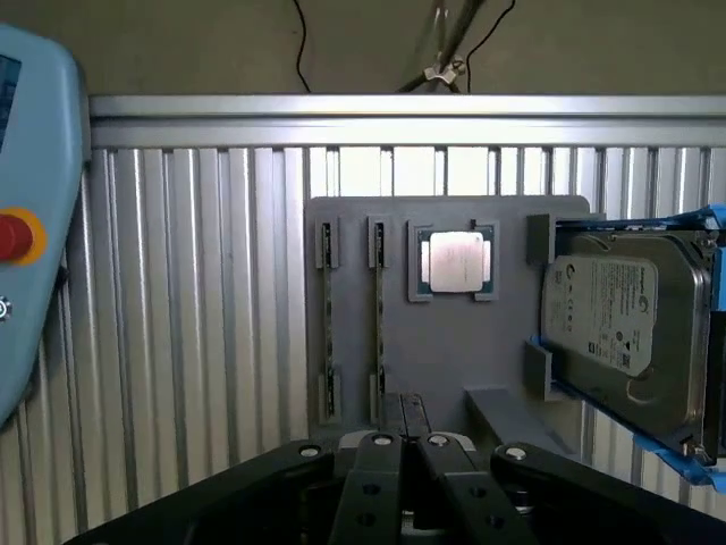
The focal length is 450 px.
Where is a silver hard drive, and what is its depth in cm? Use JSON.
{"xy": [619, 324], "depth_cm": 23.4}
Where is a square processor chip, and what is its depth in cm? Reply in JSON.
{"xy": [454, 261], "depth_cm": 31.2}
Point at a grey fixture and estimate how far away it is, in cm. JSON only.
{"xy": [454, 362], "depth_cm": 33.3}
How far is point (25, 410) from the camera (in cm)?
33.6
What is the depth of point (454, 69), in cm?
75.6
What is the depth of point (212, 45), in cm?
111.8
